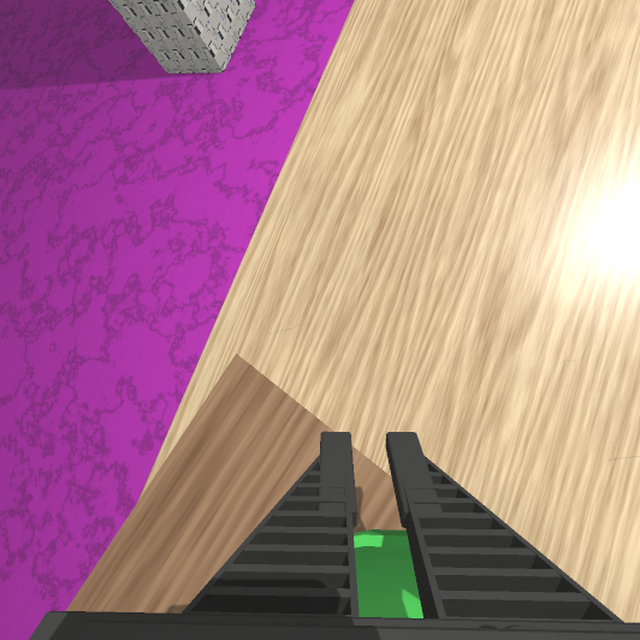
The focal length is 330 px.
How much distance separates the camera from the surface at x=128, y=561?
about 196 mm
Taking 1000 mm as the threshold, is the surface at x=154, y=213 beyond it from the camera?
yes
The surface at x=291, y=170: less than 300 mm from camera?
yes
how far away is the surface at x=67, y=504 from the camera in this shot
about 1154 mm
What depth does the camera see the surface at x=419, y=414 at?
about 164 mm
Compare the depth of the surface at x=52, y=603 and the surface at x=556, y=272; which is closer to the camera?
the surface at x=556, y=272
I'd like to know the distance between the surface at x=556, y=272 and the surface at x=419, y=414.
about 95 mm
